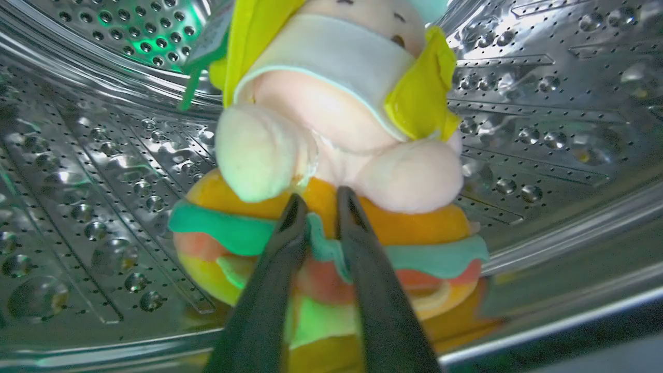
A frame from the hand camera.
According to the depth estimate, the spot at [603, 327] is 7 centimeters from the camera.
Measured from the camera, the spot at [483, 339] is 8 centimeters away.
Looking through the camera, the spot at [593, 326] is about 7 centimeters away.
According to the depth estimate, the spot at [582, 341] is 7 centimeters from the camera.
